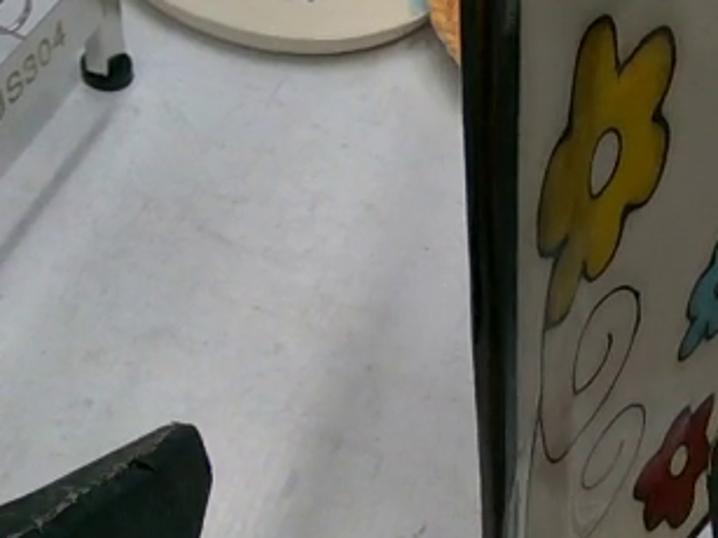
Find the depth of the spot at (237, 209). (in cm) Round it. 43
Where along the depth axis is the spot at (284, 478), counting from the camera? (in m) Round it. 0.36
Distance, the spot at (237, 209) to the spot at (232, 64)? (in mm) 91
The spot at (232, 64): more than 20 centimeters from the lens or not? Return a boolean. True
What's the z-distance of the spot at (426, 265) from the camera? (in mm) 425
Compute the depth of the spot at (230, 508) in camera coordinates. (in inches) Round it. 14
